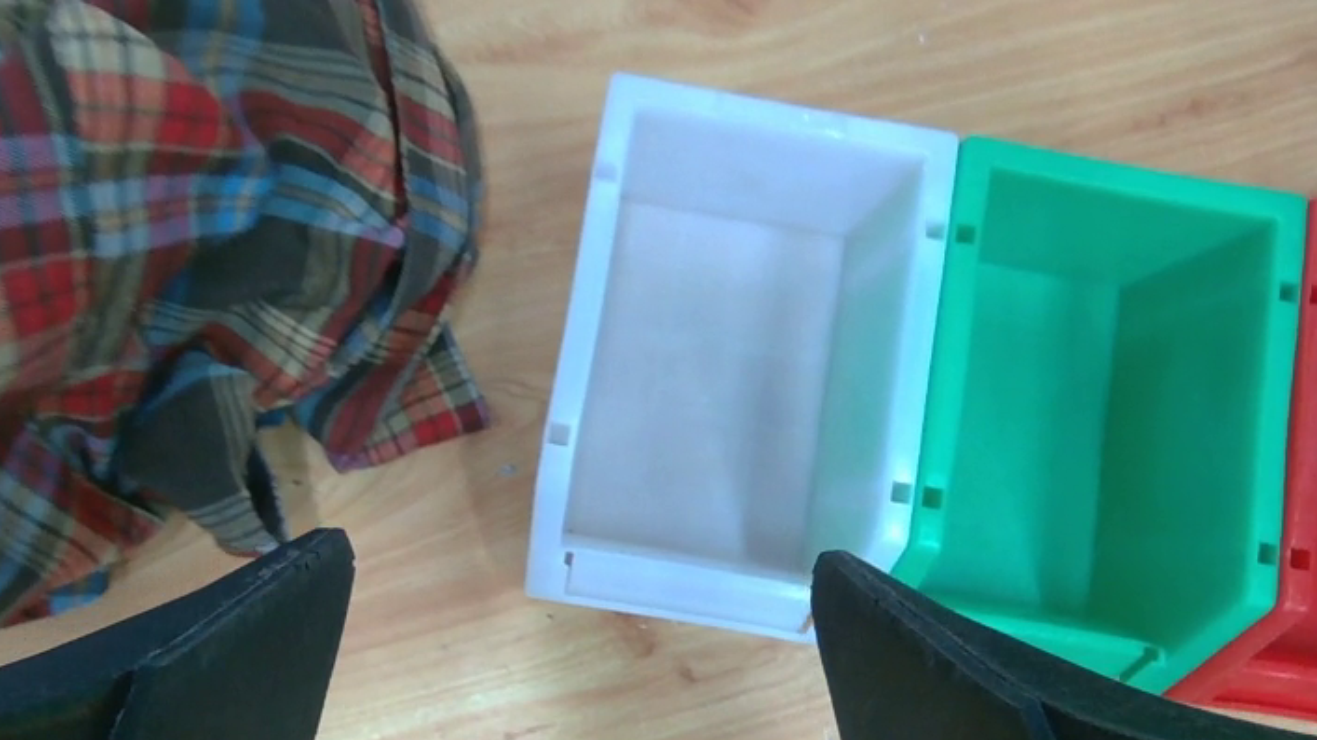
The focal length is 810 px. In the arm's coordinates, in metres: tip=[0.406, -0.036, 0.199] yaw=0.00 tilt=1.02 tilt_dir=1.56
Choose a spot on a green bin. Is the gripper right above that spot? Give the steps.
Green bin: pixel (1103, 448)
Where the gripper would land: (578, 563)
Error right in the image ≈ 0.222 m
Error up in the image ≈ 0.052 m
Image right, in the arm's axes = (cos(yaw), sin(yaw)) = (cos(0.00), sin(0.00)) = (1.000, 0.000)
Image up, in the arm's axes = (-sin(yaw), cos(yaw)) = (0.000, 1.000)
Move = error right × image right + error up × image up = 0.222 × (1.000, 0.000) + 0.052 × (0.000, 1.000) = (0.222, 0.052) m
Target = tip + move = (0.406, -0.036) + (0.222, 0.052) = (0.628, 0.016) m
Distance to move = √(0.222² + 0.052²) = 0.228 m
Lined up (within 0.02 m)? 0.228 ≥ 0.02, so no
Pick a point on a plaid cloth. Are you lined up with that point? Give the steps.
Plaid cloth: pixel (131, 196)
Where the gripper would land: (578, 563)
Error right in the image ≈ -0.125 m
Error up in the image ≈ 0.096 m
Image right, in the arm's axes = (cos(yaw), sin(yaw)) = (cos(0.00), sin(0.00)) = (1.000, 0.000)
Image up, in the arm's axes = (-sin(yaw), cos(yaw)) = (0.000, 1.000)
Move = error right × image right + error up × image up = -0.125 × (1.000, 0.000) + 0.096 × (0.000, 1.000) = (-0.125, 0.096) m
Target = tip + move = (0.406, -0.036) + (-0.125, 0.096) = (0.281, 0.060) m
Distance to move = √((-0.125)² + 0.096²) = 0.158 m
Lined up (within 0.02 m)? 0.158 ≥ 0.02, so no
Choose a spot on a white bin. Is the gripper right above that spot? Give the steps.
White bin: pixel (729, 446)
Where the gripper would land: (578, 563)
Error right in the image ≈ 0.062 m
Error up in the image ≈ 0.049 m
Image right, in the arm's axes = (cos(yaw), sin(yaw)) = (cos(0.00), sin(0.00)) = (1.000, 0.000)
Image up, in the arm's axes = (-sin(yaw), cos(yaw)) = (0.000, 1.000)
Move = error right × image right + error up × image up = 0.062 × (1.000, 0.000) + 0.049 × (0.000, 1.000) = (0.062, 0.049) m
Target = tip + move = (0.406, -0.036) + (0.062, 0.049) = (0.468, 0.013) m
Distance to move = √(0.062² + 0.049²) = 0.079 m
Lined up (within 0.02 m)? 0.079 ≥ 0.02, so no
